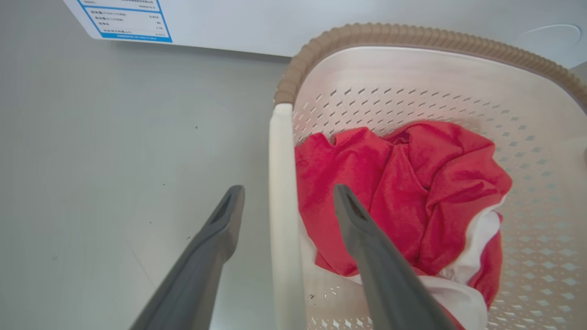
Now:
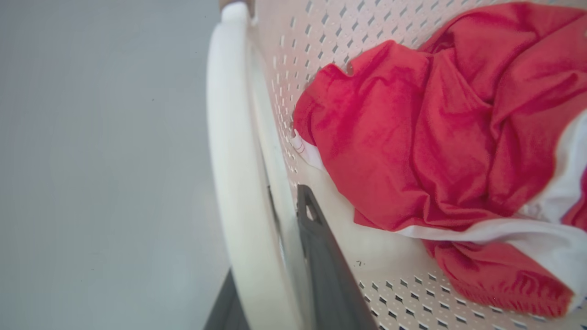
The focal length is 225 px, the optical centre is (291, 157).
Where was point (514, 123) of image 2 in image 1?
[441, 207]
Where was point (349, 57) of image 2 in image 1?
[333, 131]
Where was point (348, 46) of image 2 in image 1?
[335, 124]
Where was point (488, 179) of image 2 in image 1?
[420, 245]
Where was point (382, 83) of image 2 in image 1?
[354, 156]
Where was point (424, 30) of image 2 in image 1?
[390, 126]
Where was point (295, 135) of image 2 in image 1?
hidden
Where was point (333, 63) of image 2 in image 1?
[321, 132]
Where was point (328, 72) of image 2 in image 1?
[316, 138]
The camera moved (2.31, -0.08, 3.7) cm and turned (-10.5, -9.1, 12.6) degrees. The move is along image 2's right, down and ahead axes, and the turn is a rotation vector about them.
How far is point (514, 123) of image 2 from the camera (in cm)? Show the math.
In image 1: (441, 207)
Lens distortion: too large to triangulate
Depth ≈ 13.2 cm
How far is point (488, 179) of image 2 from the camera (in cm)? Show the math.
In image 1: (420, 245)
Lens distortion: too large to triangulate
Depth ≈ 14.3 cm
